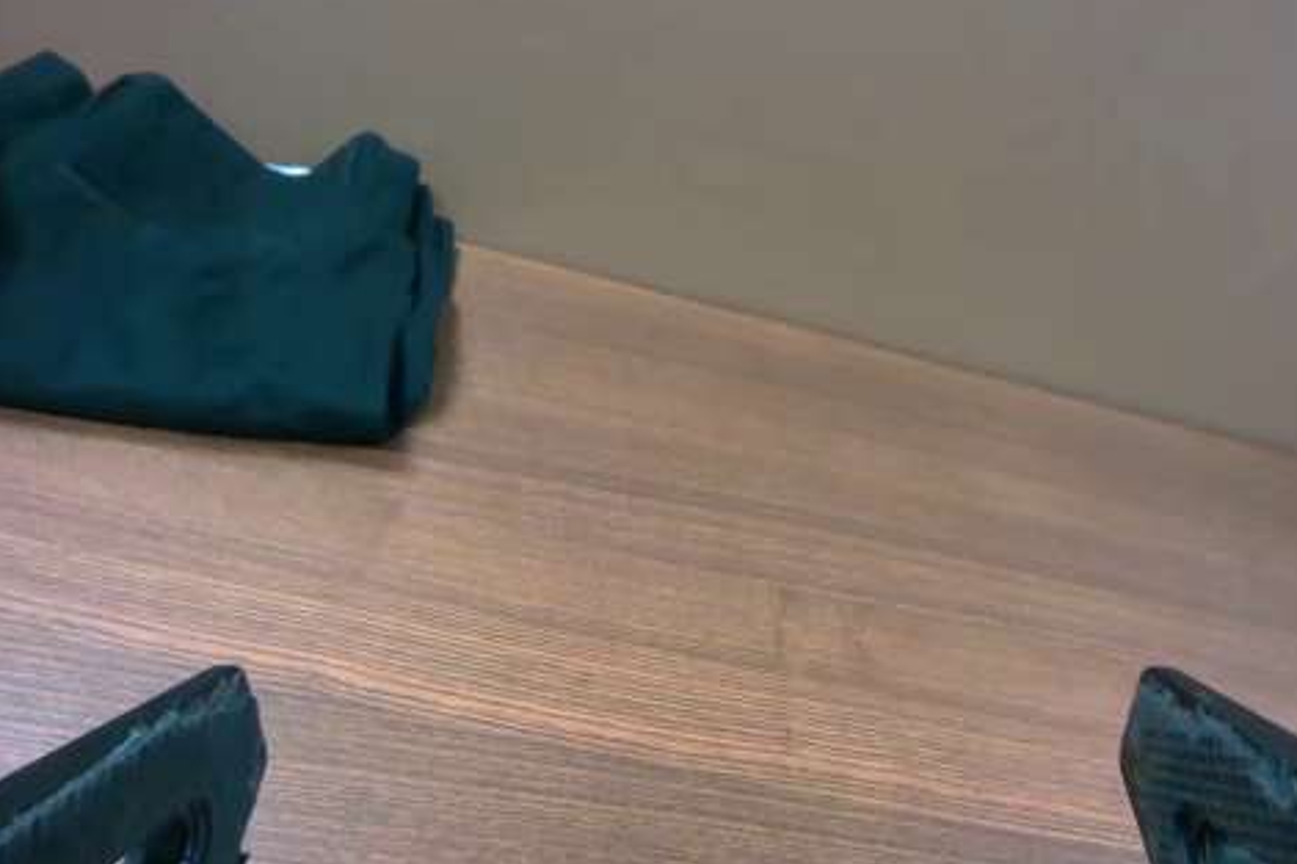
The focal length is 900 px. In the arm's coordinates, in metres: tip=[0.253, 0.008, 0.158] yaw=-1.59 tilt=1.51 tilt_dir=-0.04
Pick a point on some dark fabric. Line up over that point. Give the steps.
Dark fabric: at (81, 269)
Going straight down, the gripper lands: below the image
Offset right in the image ≈ -0.258 m
Offset up in the image ≈ 0.328 m
Image right, in the arm's axes = (cos(yaw), sin(yaw)) = (cos(-1.59), sin(-1.59)) = (-0.019, -1.000)
Image up, in the arm's axes = (-sin(yaw), cos(yaw)) = (1.000, -0.019)
Move = offset right × image right + offset up × image up = -0.258 × (-0.019, -1.000) + 0.328 × (1.000, -0.019) = (0.333, 0.252) m
New position = tip + move = (0.253, 0.008) + (0.333, 0.252) = (0.586, 0.260) m
Length of the move = √(0.333² + 0.252²) = 0.418 m
Lined up to begin with (within 0.02 m)? 0.418 ≥ 0.02, so no
